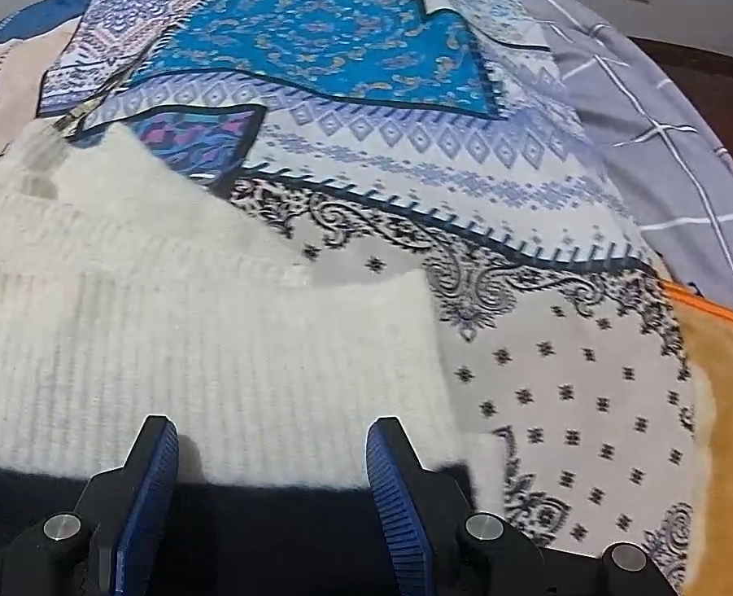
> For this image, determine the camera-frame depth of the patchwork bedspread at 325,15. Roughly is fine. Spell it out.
Forty centimetres.
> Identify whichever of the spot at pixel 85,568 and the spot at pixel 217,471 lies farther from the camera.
The spot at pixel 217,471.
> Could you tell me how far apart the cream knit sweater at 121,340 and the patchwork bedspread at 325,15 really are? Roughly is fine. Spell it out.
Thirty-eight centimetres.
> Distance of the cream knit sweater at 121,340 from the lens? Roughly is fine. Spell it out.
Fourteen centimetres.
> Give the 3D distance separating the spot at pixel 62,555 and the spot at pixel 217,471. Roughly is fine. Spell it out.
Seven centimetres.
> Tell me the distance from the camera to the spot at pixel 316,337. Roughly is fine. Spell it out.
Sixteen centimetres.
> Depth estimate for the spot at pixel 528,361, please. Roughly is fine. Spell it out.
Twenty-one centimetres.
